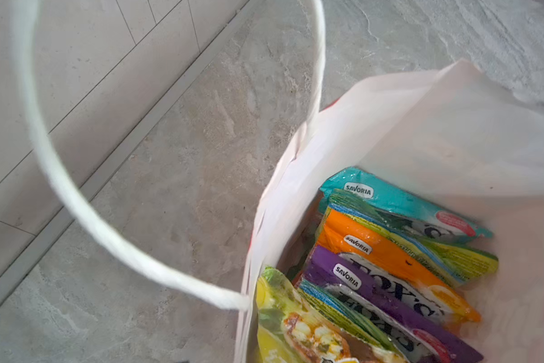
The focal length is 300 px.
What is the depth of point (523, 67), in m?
0.487
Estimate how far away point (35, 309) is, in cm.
32.8
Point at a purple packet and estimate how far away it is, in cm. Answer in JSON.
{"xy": [431, 347], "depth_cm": 23.2}
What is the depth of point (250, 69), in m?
0.443
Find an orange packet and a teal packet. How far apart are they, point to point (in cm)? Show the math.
Orange packet: pixel (401, 275), depth: about 24.8 cm
Teal packet: pixel (431, 221), depth: about 26.6 cm
Offset in the image plane: about 5.3 cm
Depth offset = 26.6 - 24.8 = 1.8 cm
Distance = sqrt(offset in the image plane^2 + depth offset^2) = sqrt(5.3^2 + 1.8^2) = 5.6 cm
